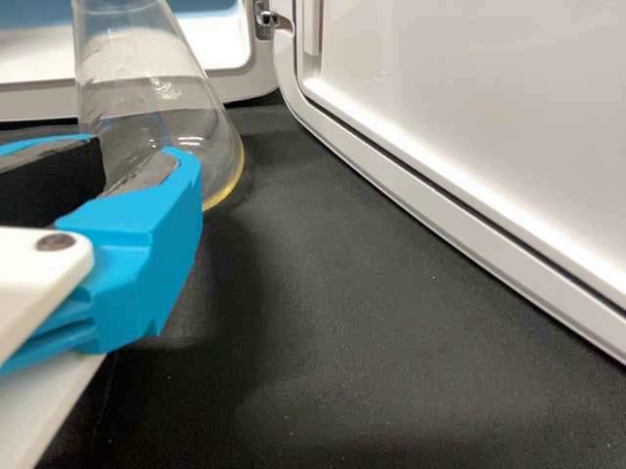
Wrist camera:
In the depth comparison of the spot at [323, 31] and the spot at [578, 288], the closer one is the spot at [578, 288].
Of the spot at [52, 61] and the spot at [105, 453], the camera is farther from the spot at [52, 61].
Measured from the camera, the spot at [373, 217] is 23.2 cm away.
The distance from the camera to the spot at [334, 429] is 14.9 cm.
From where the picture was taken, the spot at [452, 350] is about 17.3 cm away.
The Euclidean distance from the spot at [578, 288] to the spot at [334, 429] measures 10.0 cm.
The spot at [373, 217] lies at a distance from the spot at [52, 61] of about 24.4 cm.
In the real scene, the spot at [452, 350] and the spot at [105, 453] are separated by 13.1 cm, point to point.
